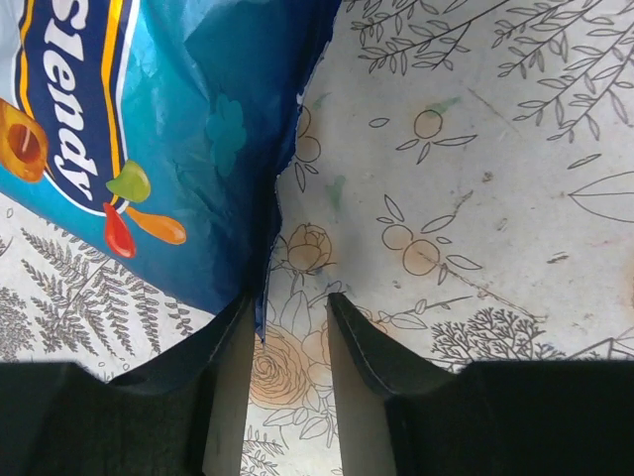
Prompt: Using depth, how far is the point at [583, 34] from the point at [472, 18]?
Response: Looks like 2.7 centimeters.

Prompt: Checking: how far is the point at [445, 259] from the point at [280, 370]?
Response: roughly 8.1 centimeters

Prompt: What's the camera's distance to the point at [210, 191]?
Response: About 11.7 centimeters.

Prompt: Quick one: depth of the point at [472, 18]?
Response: Looks like 11.6 centimeters.

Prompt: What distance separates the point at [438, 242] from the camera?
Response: Somewhere near 13.7 centimeters.

